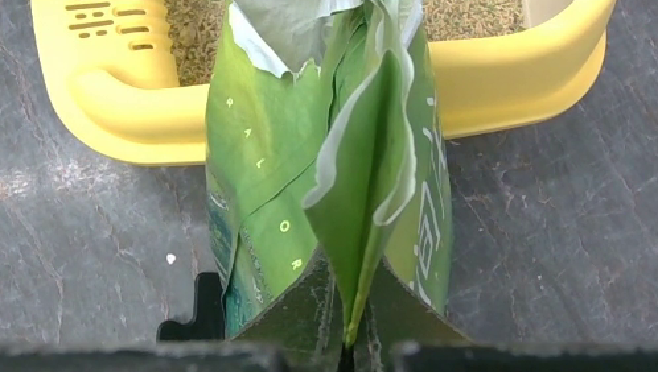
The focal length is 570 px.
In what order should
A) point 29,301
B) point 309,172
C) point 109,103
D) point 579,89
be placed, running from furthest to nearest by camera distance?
point 29,301
point 579,89
point 109,103
point 309,172

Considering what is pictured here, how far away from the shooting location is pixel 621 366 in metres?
0.033

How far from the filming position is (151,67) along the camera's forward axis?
13.67 inches

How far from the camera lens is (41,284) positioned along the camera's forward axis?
1.328ft

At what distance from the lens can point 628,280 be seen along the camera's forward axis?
1.374ft

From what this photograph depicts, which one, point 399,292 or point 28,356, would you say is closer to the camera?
point 28,356

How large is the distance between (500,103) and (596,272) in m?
0.171

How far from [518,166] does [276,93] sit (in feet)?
0.947

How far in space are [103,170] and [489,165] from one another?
0.288 metres

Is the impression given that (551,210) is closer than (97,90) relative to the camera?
No

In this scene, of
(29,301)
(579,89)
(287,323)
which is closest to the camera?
(287,323)

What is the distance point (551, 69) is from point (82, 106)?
0.268 meters

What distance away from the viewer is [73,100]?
33.6 cm

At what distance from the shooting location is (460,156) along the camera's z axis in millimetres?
433

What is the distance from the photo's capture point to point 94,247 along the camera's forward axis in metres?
0.411

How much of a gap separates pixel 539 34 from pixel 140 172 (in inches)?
11.36

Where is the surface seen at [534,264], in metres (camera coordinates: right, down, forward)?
(0.154, 0.059, 0.419)

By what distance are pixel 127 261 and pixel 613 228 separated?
36.1 centimetres

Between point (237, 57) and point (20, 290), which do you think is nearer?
point (237, 57)

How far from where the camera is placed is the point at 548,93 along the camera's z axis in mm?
339

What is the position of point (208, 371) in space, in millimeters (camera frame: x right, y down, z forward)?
(-7, 11, 34)

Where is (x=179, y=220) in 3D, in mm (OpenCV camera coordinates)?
(-107, 25, 416)

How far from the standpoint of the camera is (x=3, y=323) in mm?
399
